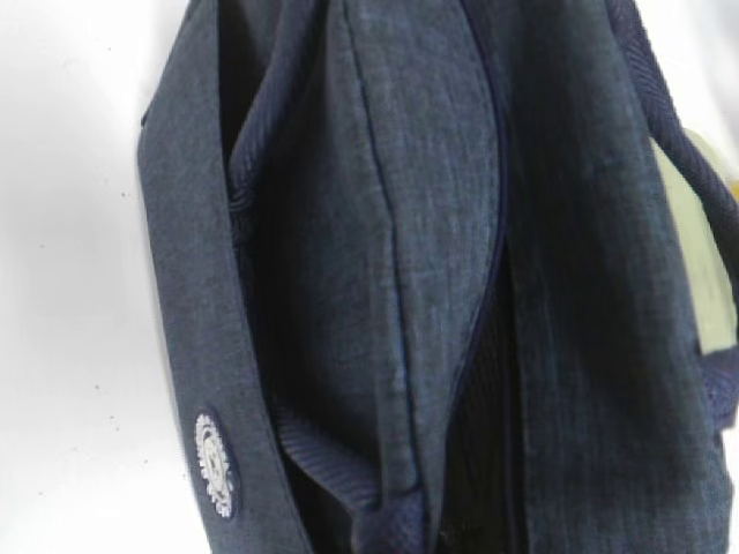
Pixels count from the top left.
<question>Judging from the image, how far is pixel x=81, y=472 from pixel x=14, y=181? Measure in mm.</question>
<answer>roughly 152 mm</answer>
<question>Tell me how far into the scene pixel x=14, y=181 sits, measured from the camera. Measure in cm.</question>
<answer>I'd estimate 29.5 cm.</answer>
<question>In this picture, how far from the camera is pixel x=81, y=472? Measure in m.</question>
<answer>That's 0.287 m.</answer>
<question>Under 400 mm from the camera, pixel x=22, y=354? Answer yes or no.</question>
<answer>Yes</answer>
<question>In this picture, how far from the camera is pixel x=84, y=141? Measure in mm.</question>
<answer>Estimated at 306 mm.</answer>
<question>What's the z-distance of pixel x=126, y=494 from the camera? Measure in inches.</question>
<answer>I'd estimate 11.5 in.</answer>
